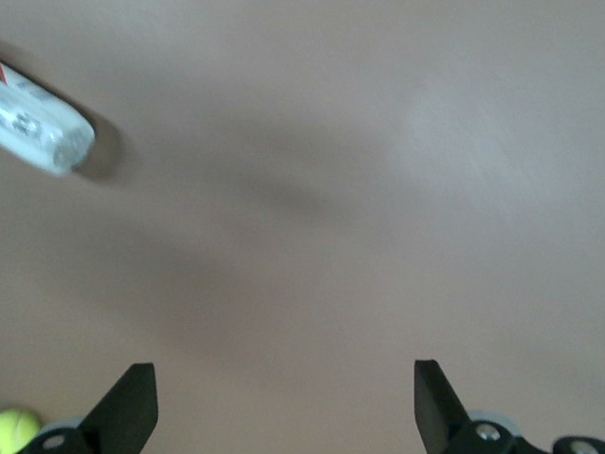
**Question:** Do you need to move left to be aligned with the can at (17, 116)?
A. Yes
B. No
**Answer:** A

